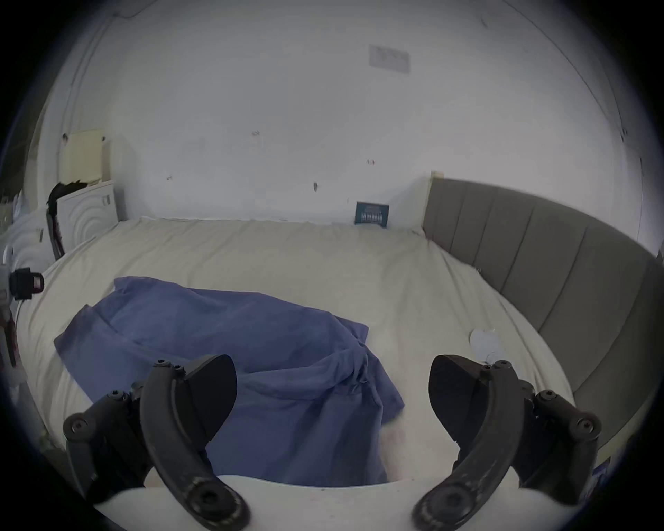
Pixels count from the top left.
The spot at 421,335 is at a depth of 12.2in.
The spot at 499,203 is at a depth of 15.7in.
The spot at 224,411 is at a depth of 2.6in.
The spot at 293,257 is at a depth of 22.1in.
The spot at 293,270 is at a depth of 19.3in.
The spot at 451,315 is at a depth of 13.8in.
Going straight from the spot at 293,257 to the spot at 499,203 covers 24.3in.
